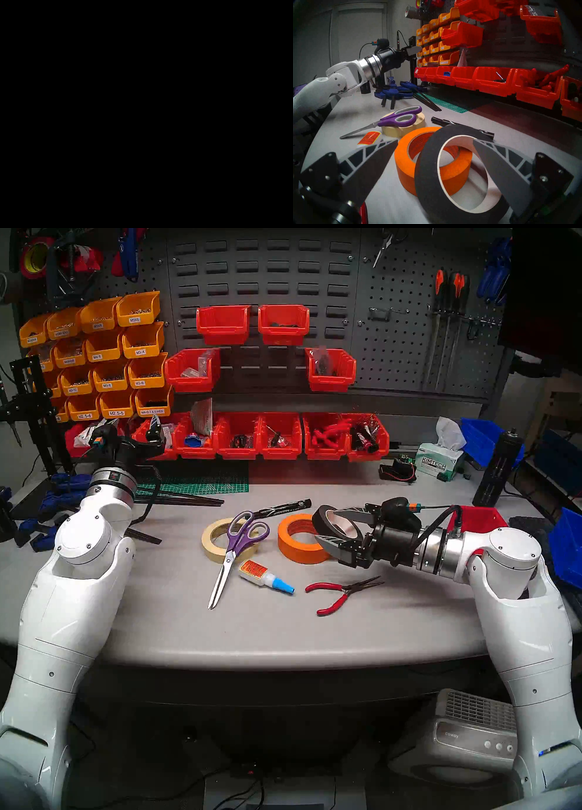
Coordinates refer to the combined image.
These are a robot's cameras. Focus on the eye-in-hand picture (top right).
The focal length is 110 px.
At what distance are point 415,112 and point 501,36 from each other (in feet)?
1.449

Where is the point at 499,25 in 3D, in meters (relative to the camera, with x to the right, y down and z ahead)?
(0.252, -0.338, 0.364)

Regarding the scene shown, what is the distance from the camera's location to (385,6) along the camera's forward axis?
1.723 m

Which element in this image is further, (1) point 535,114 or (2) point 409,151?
(1) point 535,114

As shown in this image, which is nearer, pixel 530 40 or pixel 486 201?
pixel 486 201

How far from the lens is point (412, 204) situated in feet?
0.375

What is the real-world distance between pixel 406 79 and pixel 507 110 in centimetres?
177.6

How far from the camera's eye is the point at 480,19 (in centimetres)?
37.6

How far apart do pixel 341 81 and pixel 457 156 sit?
35.6 centimetres

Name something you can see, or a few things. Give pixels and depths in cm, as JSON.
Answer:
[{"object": "orange roll", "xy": [405, 164], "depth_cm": 13.0}, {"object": "black roll", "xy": [451, 171], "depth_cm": 12.0}]

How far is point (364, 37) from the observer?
5.693 feet

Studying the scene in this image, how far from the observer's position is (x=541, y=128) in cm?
27.0

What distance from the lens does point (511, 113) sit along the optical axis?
14.87 inches

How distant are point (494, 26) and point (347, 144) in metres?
0.620

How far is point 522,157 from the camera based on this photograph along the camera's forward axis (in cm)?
6.1

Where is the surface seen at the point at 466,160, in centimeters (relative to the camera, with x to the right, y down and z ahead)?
(4.0, 6.3, 13.5)

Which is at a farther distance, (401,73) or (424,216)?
(401,73)

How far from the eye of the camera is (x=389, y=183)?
0.455 feet
